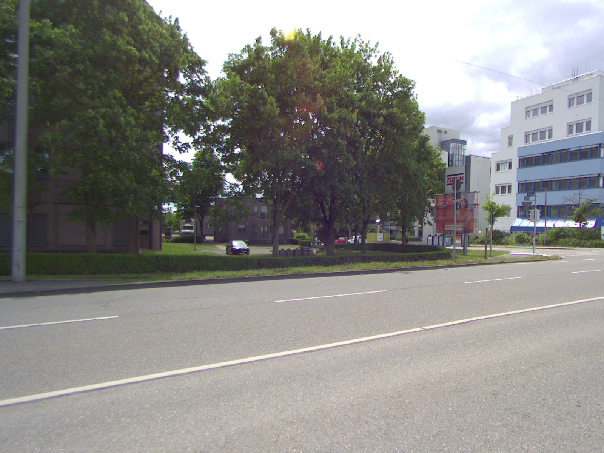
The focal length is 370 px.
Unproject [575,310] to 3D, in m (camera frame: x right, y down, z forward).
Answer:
(5.05, 1.49, 6.51)

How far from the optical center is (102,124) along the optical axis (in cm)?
1218

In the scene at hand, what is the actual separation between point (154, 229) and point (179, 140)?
23.5 metres

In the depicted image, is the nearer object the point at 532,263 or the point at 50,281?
the point at 50,281

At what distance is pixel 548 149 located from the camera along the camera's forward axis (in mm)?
50587

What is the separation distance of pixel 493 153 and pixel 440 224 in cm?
3778

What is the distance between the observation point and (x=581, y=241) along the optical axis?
123 feet

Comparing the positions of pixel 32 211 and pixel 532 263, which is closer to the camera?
pixel 532 263

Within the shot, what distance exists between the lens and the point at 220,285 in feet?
32.2

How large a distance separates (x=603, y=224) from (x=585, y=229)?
172cm

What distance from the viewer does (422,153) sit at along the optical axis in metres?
28.2

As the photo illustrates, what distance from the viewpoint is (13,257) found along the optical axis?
445 inches

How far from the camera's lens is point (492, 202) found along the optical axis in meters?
49.3

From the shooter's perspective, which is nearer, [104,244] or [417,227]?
[104,244]

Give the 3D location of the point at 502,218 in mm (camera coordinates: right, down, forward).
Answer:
(32472, -1204, 57971)

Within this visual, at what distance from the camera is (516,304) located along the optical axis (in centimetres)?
698

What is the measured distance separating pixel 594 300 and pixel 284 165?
41.5ft

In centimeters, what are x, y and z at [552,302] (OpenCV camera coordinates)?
(502, 147, 711)

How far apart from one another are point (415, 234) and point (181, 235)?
43480 mm

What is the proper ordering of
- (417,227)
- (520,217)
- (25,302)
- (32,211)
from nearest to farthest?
1. (25,302)
2. (32,211)
3. (520,217)
4. (417,227)

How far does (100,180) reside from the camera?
12.6 meters

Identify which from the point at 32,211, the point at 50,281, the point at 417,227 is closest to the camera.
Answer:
the point at 50,281

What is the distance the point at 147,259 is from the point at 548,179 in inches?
2158
